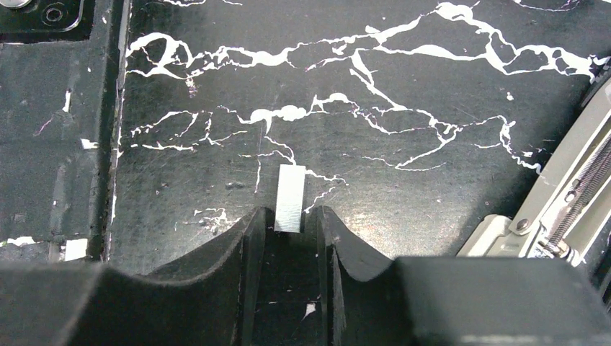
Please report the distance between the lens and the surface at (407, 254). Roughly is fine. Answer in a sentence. The camera's distance to the surface at (407, 254) comes out to 15 centimetres.
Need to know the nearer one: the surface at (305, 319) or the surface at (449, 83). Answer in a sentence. Of the surface at (305, 319) and the surface at (449, 83), the camera is closer to the surface at (305, 319).
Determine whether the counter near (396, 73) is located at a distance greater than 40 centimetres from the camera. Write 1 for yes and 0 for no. 0
